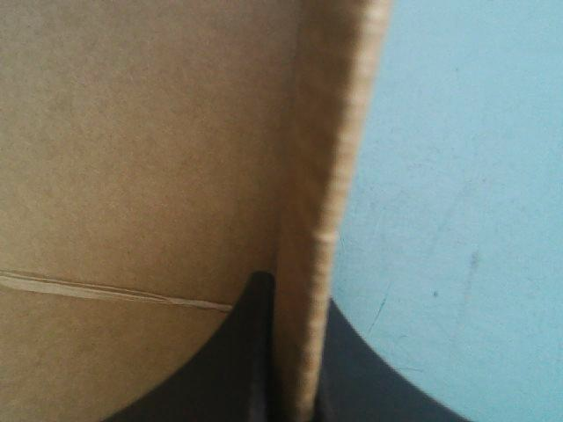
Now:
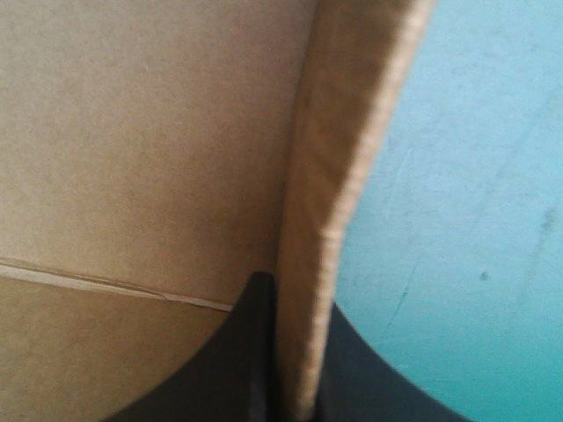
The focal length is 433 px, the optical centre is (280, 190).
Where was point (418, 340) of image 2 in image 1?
[393, 338]
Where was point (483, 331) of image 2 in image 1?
[437, 334]
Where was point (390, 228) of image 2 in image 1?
[372, 258]
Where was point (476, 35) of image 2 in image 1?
[420, 147]
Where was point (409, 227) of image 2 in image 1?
[385, 258]
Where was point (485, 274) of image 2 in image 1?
[436, 293]
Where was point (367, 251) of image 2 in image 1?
[358, 273]
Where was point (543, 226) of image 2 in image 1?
[471, 263]
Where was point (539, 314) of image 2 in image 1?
[475, 325]
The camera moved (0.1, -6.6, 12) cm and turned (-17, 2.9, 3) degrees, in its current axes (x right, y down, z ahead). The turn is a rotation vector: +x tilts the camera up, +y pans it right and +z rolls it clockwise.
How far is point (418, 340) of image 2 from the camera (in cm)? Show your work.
Match in image 1: (393, 338)
Lens distortion: small
Without the rotation = (393, 338) rotated by (17, -2.9, -3) degrees = (368, 198)
Disparity in y = 198 - 340 = -142 px
Pixels from centre = 198 - 190 = 8 px
Depth = (focal length × move down - pixels from centre × move ahead) / disparity = (433 × (-6.6) - 8 × 12) / (-142) = (-2857.8 - 96) / (-142) = -2953.8 / (-142) = 20.8 cm
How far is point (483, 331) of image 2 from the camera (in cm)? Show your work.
Match in image 1: (437, 334)
Lens distortion: small
Without the rotation = (437, 334) rotated by (17, -2.9, -3) degrees = (409, 192)
Disparity in y = 192 - 331 = -139 px
Pixels from centre = 192 - 190 = 2 px
Depth = (focal length × move down - pixels from centre × move ahead) / disparity = (433 × (-6.6) - 2 × 12) / (-139) = (-2857.8 - 24) / (-139) = -2881.8 / (-139) = 20.7 cm
